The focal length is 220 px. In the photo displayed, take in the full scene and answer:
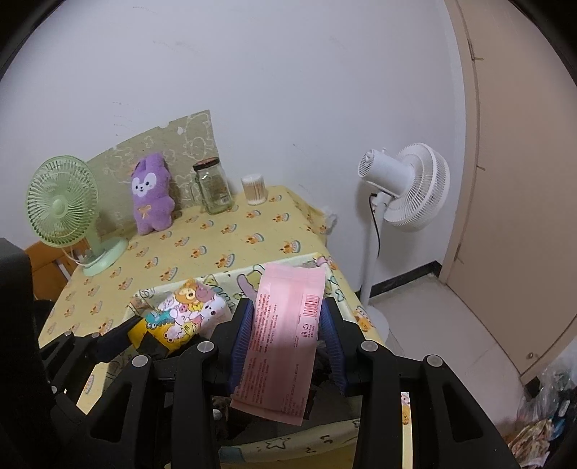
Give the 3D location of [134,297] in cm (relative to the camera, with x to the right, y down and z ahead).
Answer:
(-15.1, 4.9, 17.9)

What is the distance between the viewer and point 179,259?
40.8cm

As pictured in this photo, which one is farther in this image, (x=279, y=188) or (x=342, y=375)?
(x=279, y=188)

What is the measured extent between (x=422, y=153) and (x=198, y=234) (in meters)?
0.643

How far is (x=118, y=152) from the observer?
0.484m

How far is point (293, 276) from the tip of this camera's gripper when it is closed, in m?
0.020

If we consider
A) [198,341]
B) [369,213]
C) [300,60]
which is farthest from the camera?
[369,213]

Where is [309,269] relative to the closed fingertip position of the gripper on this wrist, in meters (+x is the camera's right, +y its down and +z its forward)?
(0.013, -0.024, 0.006)

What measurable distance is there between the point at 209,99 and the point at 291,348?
0.643 m

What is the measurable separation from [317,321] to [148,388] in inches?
3.41

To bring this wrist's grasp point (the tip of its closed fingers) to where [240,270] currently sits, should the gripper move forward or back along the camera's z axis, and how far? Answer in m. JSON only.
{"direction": "forward", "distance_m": 0.065}

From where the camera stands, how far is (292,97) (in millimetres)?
540

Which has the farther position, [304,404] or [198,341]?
[198,341]

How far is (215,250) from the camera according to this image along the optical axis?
1.351 feet

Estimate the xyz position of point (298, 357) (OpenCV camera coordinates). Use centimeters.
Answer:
(0.6, 5.5, 10.3)

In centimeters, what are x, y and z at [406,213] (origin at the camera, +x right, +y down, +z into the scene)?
(33.4, -9.7, 55.3)

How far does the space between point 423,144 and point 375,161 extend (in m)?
0.188

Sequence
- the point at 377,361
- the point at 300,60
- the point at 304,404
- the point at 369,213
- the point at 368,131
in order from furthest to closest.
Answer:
1. the point at 369,213
2. the point at 368,131
3. the point at 300,60
4. the point at 304,404
5. the point at 377,361

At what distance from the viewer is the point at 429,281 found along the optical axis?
1.137 m

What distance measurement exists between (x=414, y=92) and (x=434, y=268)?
1005mm

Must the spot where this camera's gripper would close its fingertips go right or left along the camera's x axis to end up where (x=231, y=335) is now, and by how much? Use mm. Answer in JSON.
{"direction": "left", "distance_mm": 24}

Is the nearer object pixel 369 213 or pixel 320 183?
pixel 320 183

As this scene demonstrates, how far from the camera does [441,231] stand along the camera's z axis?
3.177 ft

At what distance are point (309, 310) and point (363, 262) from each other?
895 mm

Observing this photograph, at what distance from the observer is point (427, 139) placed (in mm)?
686

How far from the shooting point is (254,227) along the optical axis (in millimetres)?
459

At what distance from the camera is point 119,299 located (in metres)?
0.329
